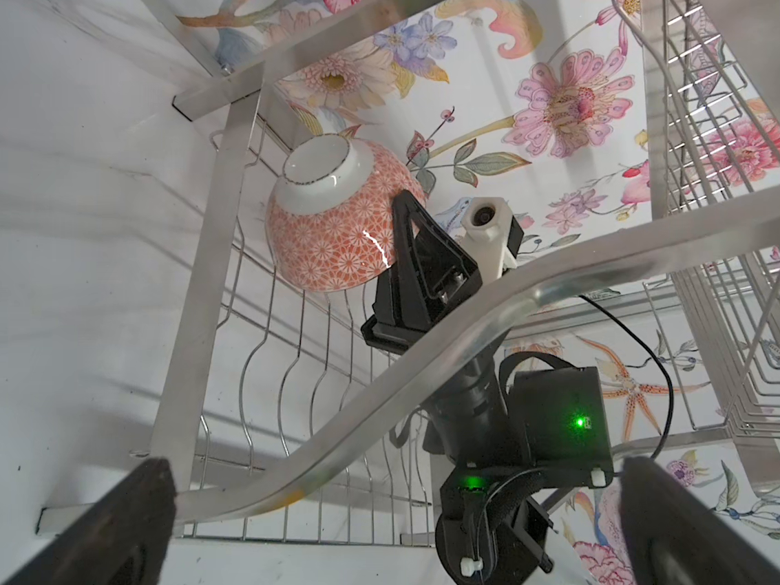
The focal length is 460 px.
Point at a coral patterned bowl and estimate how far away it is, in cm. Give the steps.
Location: (343, 177)
Opposite edges: (299, 288), (375, 143)
Apparent size = √((375 − 299)² + (288 − 143)²) = 164 px
Physical size ≈ 10.2 cm
Depth = focal length × physical size / apparent size = 460 × 10.2 / 164 = 28.6 cm
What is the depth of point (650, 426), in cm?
77.6
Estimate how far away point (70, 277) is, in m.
0.252
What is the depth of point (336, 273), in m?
0.292
